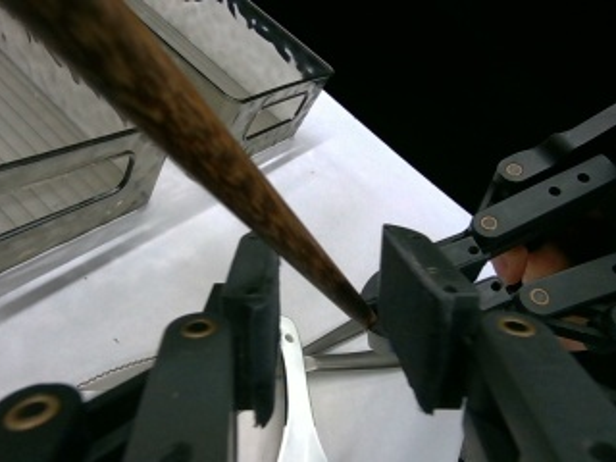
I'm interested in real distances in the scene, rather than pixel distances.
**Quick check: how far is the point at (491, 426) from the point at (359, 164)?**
40.0cm

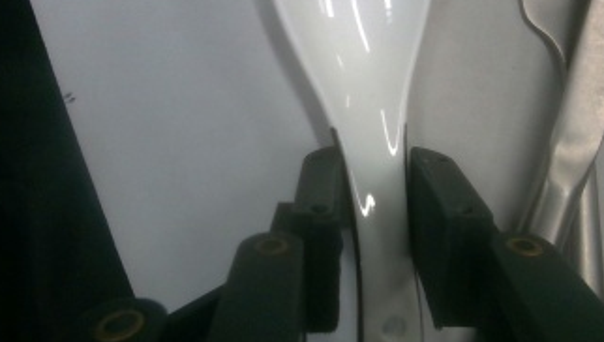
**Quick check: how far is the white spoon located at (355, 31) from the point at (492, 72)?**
4.4cm

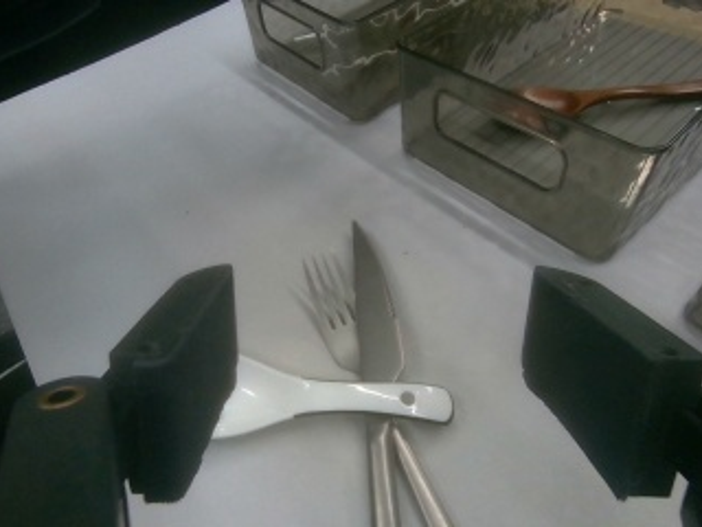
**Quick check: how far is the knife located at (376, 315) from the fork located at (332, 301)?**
3.2cm

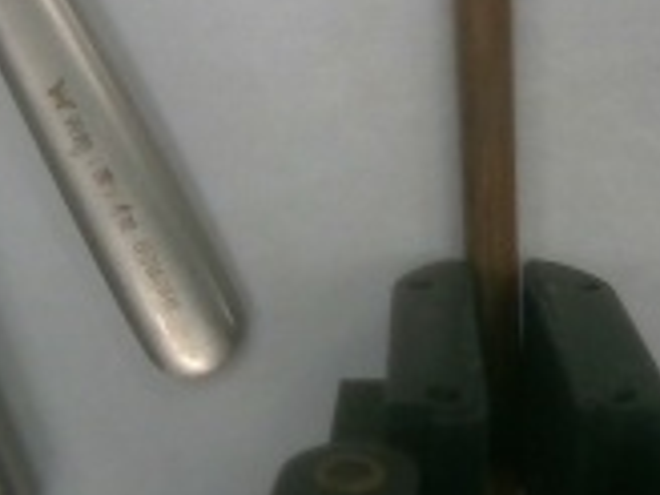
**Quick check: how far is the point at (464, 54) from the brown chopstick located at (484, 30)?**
0.4cm

